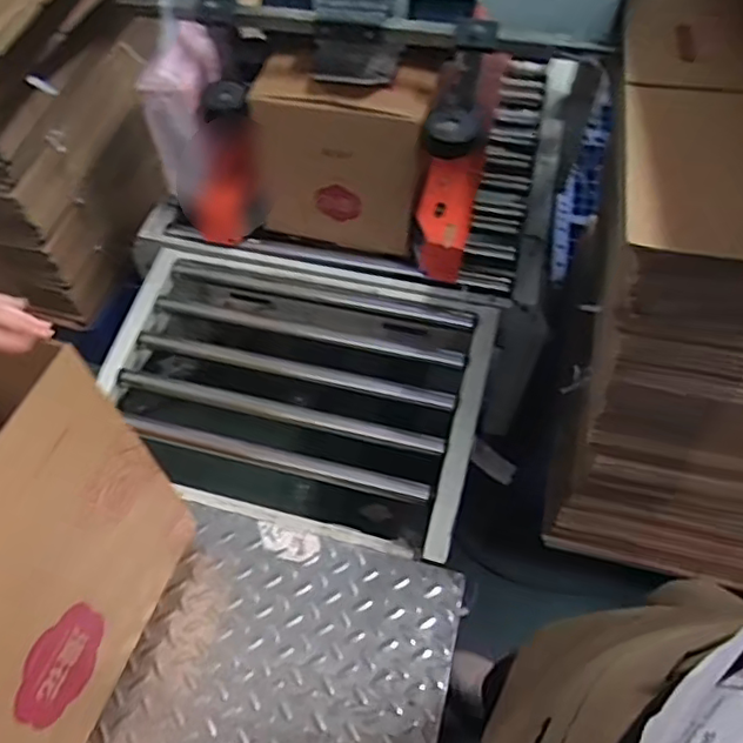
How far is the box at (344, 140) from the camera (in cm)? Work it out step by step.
Endpoints: (308, 47), (308, 239)
Physical size ≈ 31.3 cm
Size in the image = 239 − 47 = 192 px
Focal length ≈ 680 px
Distance = focal length × physical size / size in the image = 680 × 31.3 / 192 = 110.9 cm
